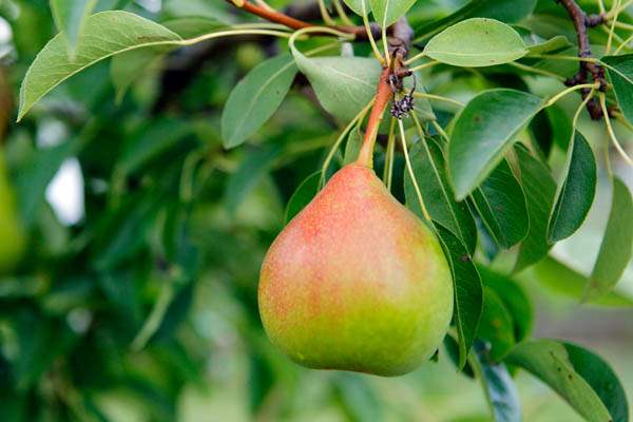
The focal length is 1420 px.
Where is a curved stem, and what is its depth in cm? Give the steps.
Position in the image: (411, 171)
Opposite edges: (398, 119), (426, 219)
Span in the image = √((426 − 398)² + (219 − 119)²) = 104 px
Real span ≈ 4.1 cm
Distance = focal length × real span ÷ span in the image = 1420 × 4.1 ÷ 104 = 56.0 cm
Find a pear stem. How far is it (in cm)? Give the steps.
Position in the image: (375, 119)
Opposite edges: (363, 165), (388, 68)
Span in the image = √((388 − 363)² + (165 − 68)²) = 100 px
Real span ≈ 3.9 cm
Distance = focal length × real span ÷ span in the image = 1420 × 3.9 ÷ 100 = 55.4 cm
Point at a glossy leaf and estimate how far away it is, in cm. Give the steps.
Position in the image: (90, 51)
Opposite edges: (20, 89), (157, 23)
Span in the image = √((157 − 20)² + (89 − 23)²) = 152 px
Real span ≈ 6.0 cm
Distance = focal length × real span ÷ span in the image = 1420 × 6.0 ÷ 152 = 56.1 cm
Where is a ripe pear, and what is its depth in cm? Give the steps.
Position in the image: (356, 281)
Opposite edges: (330, 179), (381, 373)
Span in the image = √((381 − 330)² + (373 − 179)²) = 201 px
Real span ≈ 7.3 cm
Distance = focal length × real span ÷ span in the image = 1420 × 7.3 ÷ 201 = 51.6 cm
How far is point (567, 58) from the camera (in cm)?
59.7
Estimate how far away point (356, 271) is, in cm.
50.8
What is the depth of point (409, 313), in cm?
51.3
